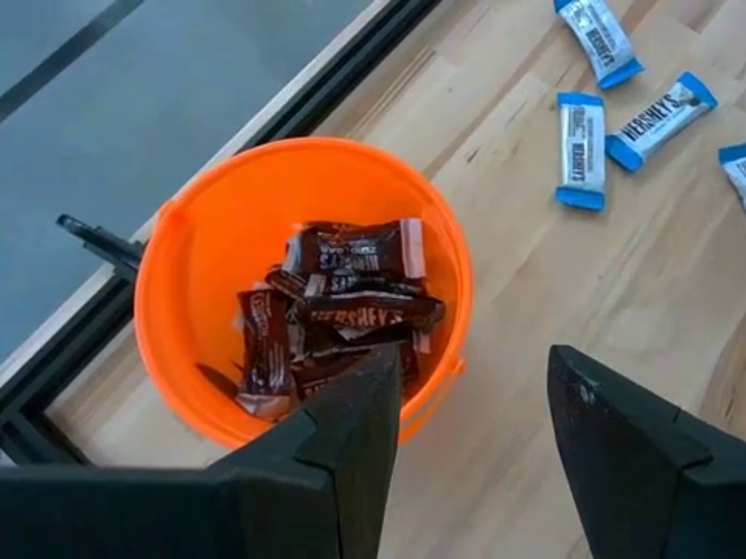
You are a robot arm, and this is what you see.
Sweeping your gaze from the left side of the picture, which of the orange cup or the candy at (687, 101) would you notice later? the candy
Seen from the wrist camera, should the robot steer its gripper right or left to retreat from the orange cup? right
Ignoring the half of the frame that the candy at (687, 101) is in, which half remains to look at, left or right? left
